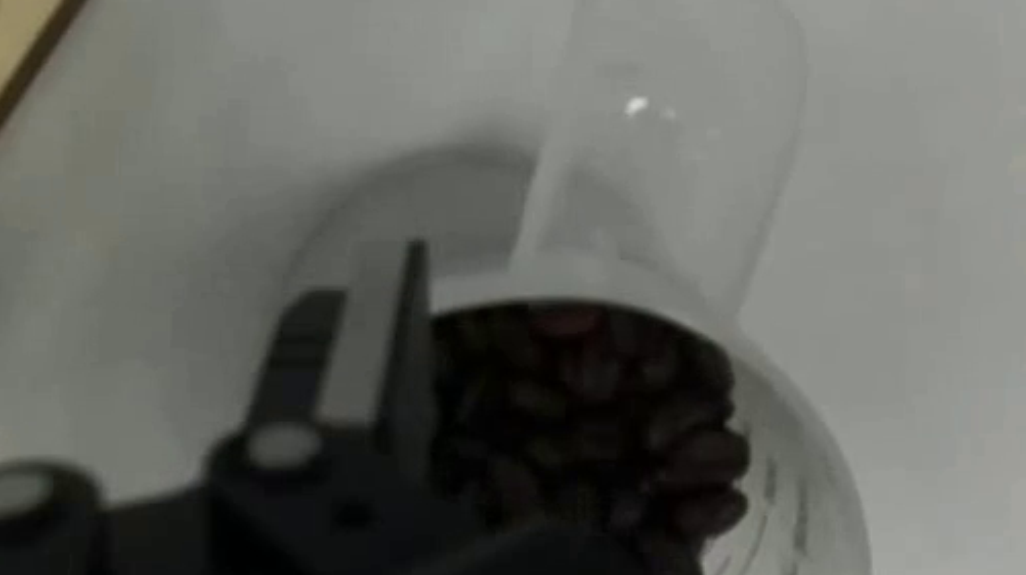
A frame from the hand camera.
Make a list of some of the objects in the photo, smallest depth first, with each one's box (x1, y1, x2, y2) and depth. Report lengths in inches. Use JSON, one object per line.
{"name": "coffee bean", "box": [561, 350, 625, 403], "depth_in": 8.3}
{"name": "coffee bean", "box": [528, 303, 602, 342], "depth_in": 8.3}
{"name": "coffee bean", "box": [655, 430, 752, 489], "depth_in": 8.3}
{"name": "coffee bean", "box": [643, 391, 729, 454], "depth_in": 8.3}
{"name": "coffee bean", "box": [489, 313, 547, 372], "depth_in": 8.4}
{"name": "coffee bean", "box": [672, 489, 750, 538], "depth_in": 8.4}

